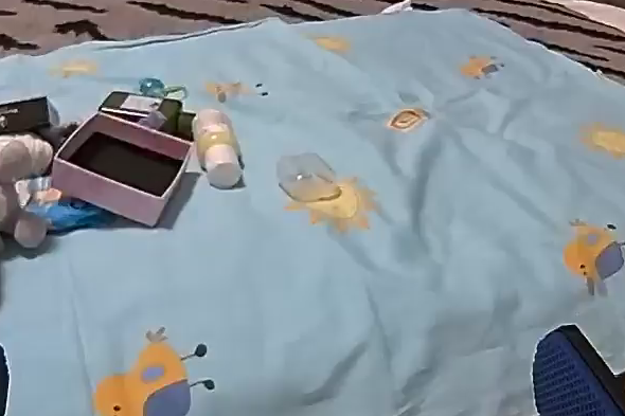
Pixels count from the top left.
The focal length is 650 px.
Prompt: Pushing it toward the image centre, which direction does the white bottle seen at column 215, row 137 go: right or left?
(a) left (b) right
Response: b

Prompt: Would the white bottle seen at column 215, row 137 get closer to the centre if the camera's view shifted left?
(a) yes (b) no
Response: a

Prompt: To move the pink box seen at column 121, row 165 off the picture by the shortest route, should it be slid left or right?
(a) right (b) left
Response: b

